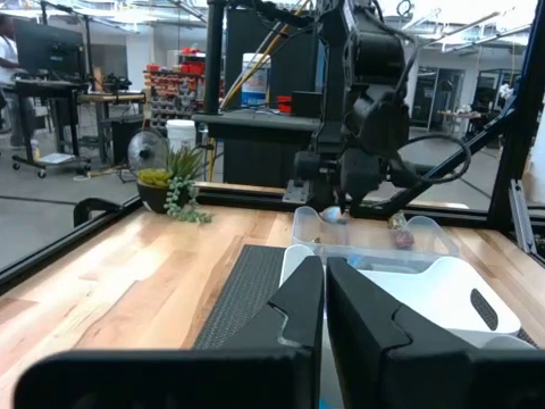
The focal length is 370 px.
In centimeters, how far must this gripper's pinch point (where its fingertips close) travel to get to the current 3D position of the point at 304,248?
29.8

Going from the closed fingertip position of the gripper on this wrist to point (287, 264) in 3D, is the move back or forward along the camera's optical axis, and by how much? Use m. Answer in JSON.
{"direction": "forward", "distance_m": 0.268}

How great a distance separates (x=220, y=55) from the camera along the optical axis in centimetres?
111.8

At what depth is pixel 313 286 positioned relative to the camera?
0.082 meters

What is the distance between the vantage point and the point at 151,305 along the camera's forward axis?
45.2 centimetres

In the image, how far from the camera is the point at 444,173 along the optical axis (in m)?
0.723

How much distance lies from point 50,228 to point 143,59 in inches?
109.84

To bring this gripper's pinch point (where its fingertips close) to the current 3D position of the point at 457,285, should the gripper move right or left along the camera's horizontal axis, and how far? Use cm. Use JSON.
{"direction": "right", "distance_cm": 19.3}

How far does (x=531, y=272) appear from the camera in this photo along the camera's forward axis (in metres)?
0.587

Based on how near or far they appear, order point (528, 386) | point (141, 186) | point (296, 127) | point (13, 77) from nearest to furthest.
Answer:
1. point (528, 386)
2. point (141, 186)
3. point (296, 127)
4. point (13, 77)

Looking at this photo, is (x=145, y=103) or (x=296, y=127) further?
(x=145, y=103)

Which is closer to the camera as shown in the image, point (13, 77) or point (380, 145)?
point (380, 145)

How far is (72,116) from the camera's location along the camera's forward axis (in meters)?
3.781

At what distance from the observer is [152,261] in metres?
0.555

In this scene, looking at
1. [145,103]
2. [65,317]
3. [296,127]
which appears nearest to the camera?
[65,317]

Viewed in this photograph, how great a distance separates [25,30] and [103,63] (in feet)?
4.312

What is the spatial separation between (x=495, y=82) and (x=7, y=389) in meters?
4.761

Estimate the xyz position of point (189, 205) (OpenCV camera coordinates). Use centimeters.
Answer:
(-17.1, 0.1, 76.9)

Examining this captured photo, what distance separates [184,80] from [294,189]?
3.755 metres

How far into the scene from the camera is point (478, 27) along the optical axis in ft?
12.730

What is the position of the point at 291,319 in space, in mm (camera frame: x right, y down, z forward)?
(3, 21, 67)

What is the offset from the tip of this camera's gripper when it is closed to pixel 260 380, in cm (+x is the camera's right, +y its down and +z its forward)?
(-1.7, -0.4, -7.4)

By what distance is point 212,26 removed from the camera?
108.4cm

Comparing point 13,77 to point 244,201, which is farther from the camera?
point 13,77

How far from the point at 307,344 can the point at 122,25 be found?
17.240ft

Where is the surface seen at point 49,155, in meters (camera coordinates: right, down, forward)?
(-2.341, -0.518, 3.962)

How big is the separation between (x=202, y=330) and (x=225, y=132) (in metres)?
0.798
